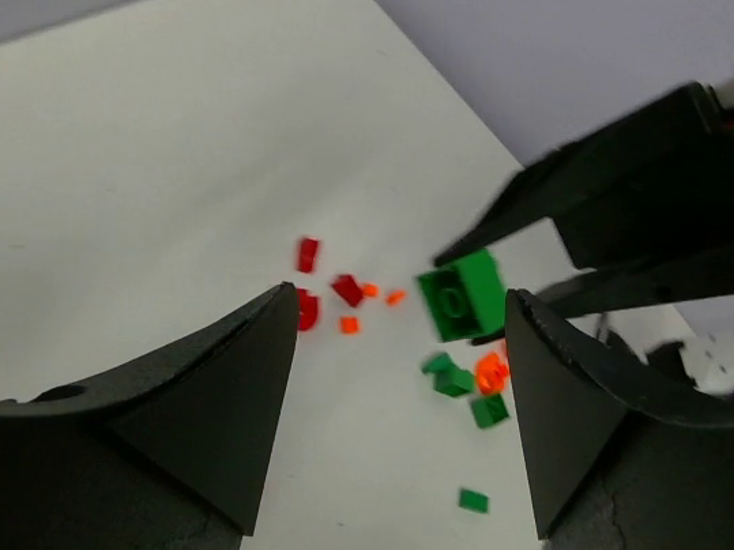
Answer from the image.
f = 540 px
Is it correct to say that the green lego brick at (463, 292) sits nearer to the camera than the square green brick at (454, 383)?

yes

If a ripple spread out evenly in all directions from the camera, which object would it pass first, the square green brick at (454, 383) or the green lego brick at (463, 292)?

the green lego brick

